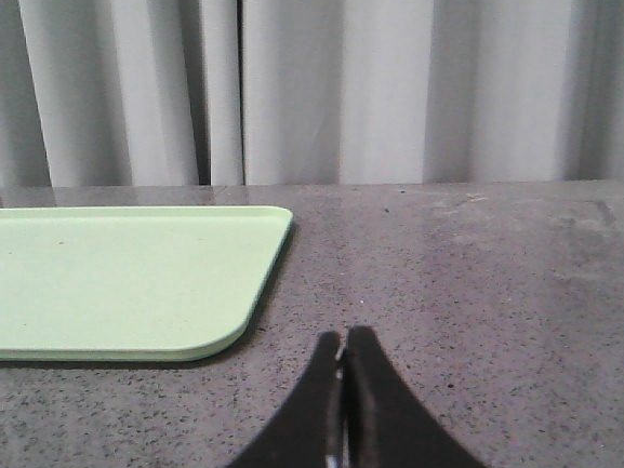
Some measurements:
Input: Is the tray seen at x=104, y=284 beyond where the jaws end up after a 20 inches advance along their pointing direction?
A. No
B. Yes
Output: A
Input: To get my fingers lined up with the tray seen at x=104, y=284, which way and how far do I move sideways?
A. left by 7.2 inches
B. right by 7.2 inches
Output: A
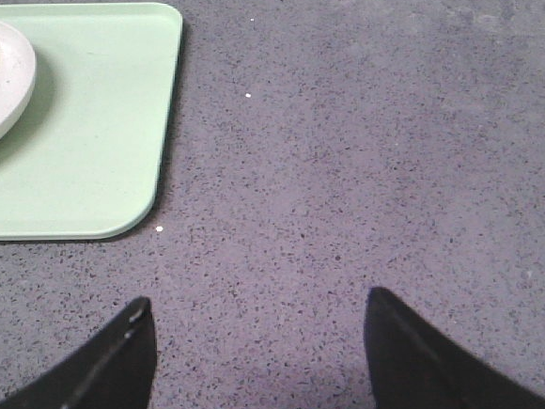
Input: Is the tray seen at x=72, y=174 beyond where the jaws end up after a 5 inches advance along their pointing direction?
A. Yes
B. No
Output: A
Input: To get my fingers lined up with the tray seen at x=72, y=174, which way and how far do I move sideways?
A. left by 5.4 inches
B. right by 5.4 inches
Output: A
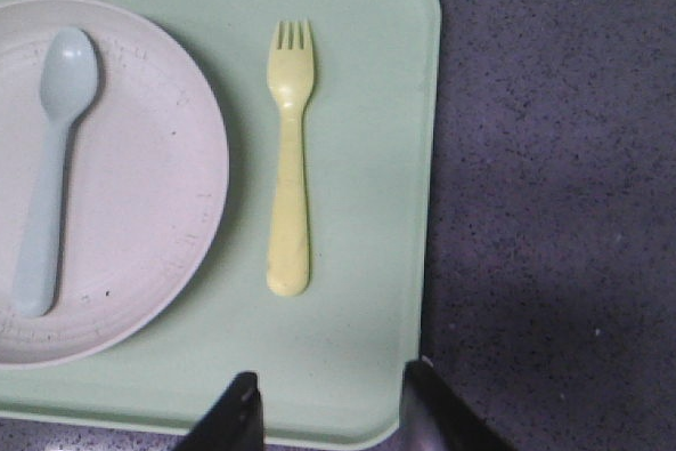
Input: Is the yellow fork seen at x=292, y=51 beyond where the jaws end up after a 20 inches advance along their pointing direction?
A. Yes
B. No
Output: B
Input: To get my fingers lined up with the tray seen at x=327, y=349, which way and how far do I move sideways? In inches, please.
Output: Left by 0.2 inches
